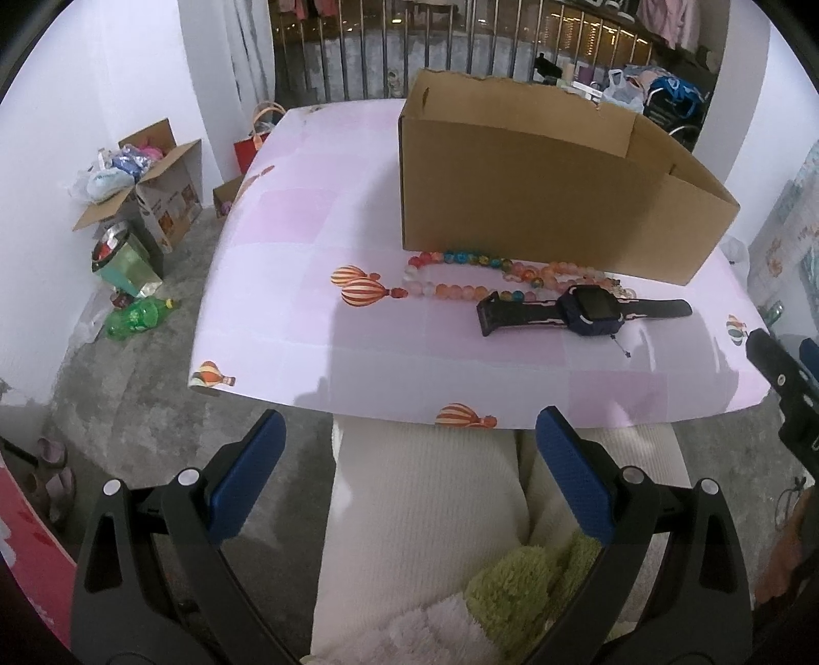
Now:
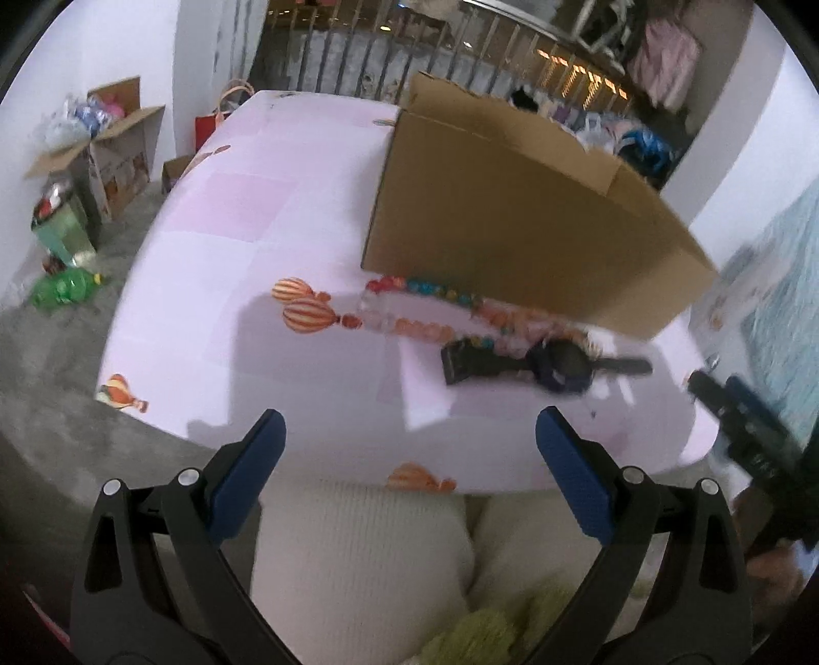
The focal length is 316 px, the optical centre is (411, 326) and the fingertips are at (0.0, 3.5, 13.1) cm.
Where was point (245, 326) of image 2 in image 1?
[313, 308]
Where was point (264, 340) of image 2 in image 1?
[329, 317]
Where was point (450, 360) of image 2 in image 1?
[484, 314]
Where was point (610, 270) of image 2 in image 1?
[632, 222]
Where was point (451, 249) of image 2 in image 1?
[473, 222]
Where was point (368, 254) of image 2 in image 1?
[406, 237]
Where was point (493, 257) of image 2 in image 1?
[511, 223]
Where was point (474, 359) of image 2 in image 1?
[503, 312]
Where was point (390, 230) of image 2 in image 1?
[419, 216]
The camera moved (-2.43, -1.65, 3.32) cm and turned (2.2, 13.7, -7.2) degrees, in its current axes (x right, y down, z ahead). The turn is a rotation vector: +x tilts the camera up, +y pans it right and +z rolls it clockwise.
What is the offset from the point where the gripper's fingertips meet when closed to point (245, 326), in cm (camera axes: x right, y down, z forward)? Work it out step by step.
Match in image 1: (313, 308)
Lens distortion: large, but it mostly cancels out here
Without the rotation = (313, 308) rotated by (-2.2, -13.7, 7.2) degrees = (225, 300)
Disparity in y = 300 - 326 = -26 px
Pixels from centre = 300 - 326 = -26 px
Depth = (focal length * move down - pixels from centre * move ahead) / disparity = (316 * (-1.65) - (-26) * 3.32) / (-26) = (-521.4 - (-86.32)) / (-26) = -435.08 / (-26) = 16.7 cm
Right of the camera: about -9.7 cm
Down from the camera: about 0.0 cm
From the fingertips = (right, down, depth) - fingertips = (-9.7, 0.0, 16.7) - (0.0, 3.5, 13.1) = (-9.7, -3.5, 3.6) cm
Would the fingertips close on that exact spot? no
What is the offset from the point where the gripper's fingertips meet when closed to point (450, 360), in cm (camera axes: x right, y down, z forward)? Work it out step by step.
Match in image 1: (484, 314)
Lens distortion: small
Without the rotation = (484, 314) rotated by (-2.2, -13.7, 7.2) degrees = (407, 331)
Disparity in x = 407 - 450 = -43 px
Pixels from centre = 407 - 411 = -4 px
Depth = (focal length * move right - pixels from centre * move ahead) / disparity = (316 * (-2.43) - (-4) * 3.32) / (-43) = (-767.88 - (-13.28)) / (-43) = -754.6 / (-43) = 17.5 cm
Right of the camera = (x - centre x) * depth / focal length = (450 - 411) * 17.5 / 316 = 2.2 cm
Down from the camera = (y - centre y) * depth / focal length = (360 - 326) * 17.5 / 316 = 1.9 cm
From the fingertips = (right, down, depth) - fingertips = (2.2, 1.9, 17.5) - (0.0, 3.5, 13.1) = (2.2, -1.6, 4.4) cm
Would the fingertips close on that exact spot? no
